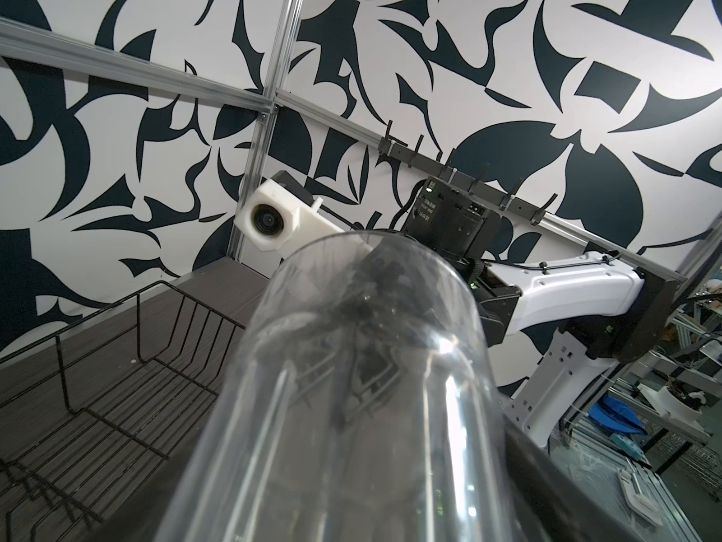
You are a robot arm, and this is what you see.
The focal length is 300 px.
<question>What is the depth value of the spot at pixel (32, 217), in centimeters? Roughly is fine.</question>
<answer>Depth: 41 centimeters.</answer>
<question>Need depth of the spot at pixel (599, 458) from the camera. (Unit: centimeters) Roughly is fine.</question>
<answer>Maybe 79 centimeters.</answer>
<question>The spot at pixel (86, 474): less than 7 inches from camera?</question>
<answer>Nope.</answer>
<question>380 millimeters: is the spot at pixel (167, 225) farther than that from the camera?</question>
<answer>Yep.</answer>
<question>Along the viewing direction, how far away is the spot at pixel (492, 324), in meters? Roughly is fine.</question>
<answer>The camera is 0.30 meters from the spot at pixel (492, 324).</answer>
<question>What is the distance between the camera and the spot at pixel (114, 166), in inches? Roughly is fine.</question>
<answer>It's about 19 inches away.</answer>
